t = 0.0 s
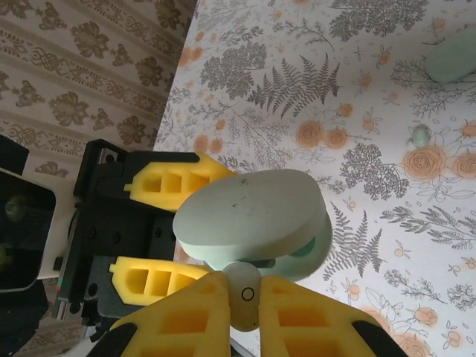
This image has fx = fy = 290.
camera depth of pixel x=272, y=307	6.9 cm
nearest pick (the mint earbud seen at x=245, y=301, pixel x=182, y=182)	The mint earbud seen at x=245, y=301
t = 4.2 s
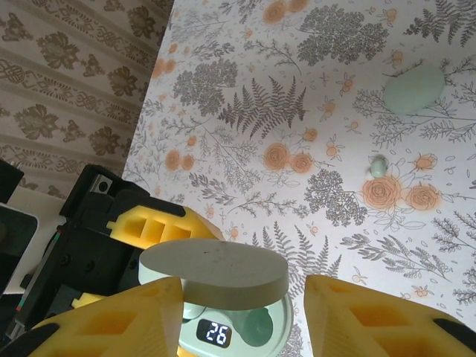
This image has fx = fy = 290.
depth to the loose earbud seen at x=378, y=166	32.6 cm
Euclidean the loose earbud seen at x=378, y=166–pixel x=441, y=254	10.8 cm
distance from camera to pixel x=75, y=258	15.3 cm
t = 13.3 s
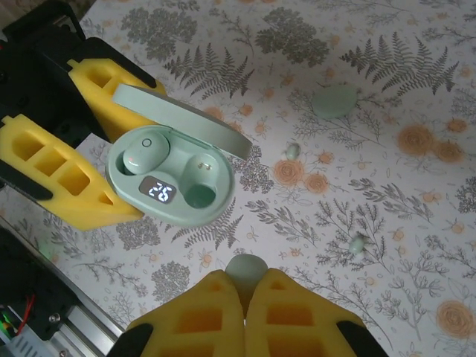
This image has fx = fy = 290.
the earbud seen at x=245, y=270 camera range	8.7 cm
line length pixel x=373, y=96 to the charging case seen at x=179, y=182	38.0 cm
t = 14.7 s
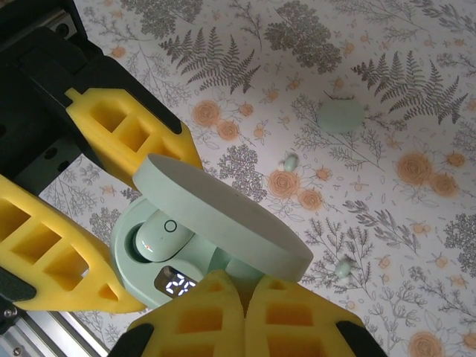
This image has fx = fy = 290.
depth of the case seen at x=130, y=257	9.6 cm
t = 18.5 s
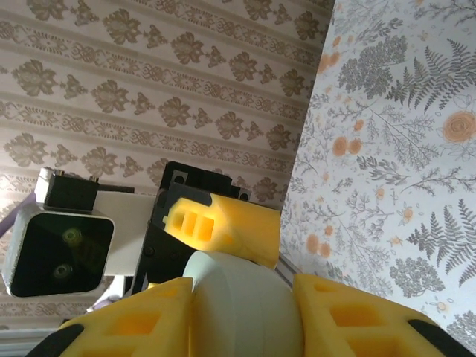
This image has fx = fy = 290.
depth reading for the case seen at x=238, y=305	7.1 cm
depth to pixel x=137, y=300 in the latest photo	7.4 cm
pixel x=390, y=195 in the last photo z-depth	44.3 cm
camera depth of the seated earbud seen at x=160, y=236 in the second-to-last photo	9.4 cm
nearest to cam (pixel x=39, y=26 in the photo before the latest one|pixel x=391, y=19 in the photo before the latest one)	Pixel x=39, y=26 in the photo before the latest one
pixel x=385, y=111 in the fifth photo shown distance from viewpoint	47.6 cm
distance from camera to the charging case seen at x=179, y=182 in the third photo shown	12.6 cm
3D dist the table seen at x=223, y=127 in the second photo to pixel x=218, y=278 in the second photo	41.2 cm
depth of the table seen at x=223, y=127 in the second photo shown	48.7 cm
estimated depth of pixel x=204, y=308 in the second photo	12.1 cm
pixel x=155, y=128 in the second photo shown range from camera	59.1 cm
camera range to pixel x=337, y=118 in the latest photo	58.4 cm
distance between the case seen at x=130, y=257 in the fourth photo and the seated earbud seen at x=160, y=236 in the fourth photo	1.3 cm
